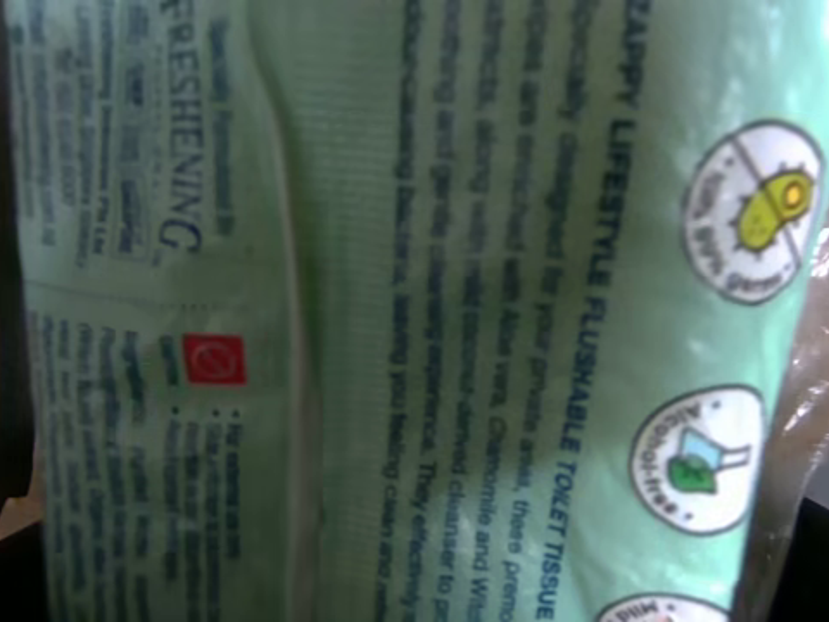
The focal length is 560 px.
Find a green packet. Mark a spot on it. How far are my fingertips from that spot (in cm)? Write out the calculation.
Where the fingertips would meet: pixel (429, 510), depth ~ 9.5 cm
Green packet: pixel (420, 223), depth ~ 4.5 cm
Ahead = object depth - fingertip depth = 4.5 - 9.5 = -5.0 cm
Right of the fingertips ~ 0.0 cm
Down from the fingertips ~ -4.1 cm
Total distance = sqrt(ahead**2 + right**2 + down**2) = sqrt((-5.0)**2 + 0.0**2 + (-4.1)**2) = 6.5 cm
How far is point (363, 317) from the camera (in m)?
0.048
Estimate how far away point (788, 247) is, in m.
0.042
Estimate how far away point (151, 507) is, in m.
0.055
